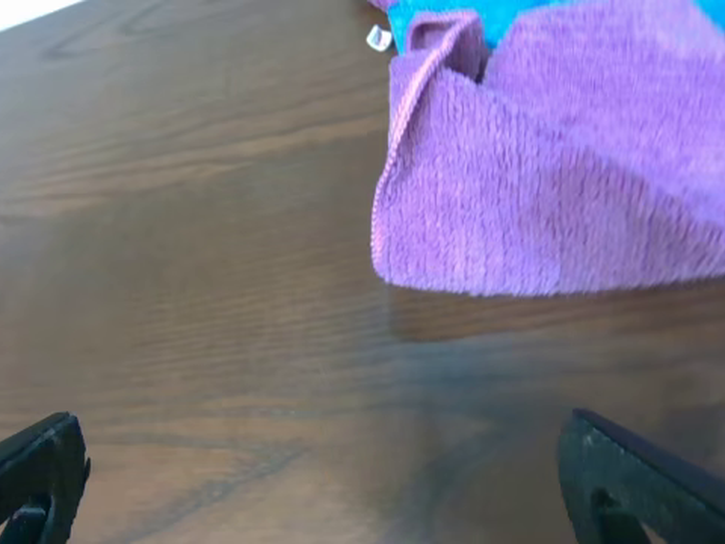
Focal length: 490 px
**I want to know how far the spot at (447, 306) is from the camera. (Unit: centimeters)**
22.5 centimeters

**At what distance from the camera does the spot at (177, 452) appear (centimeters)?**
21.3 centimeters

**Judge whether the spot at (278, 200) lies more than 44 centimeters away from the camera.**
No

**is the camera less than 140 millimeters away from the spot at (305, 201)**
No

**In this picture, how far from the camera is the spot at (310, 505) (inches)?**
7.5 inches

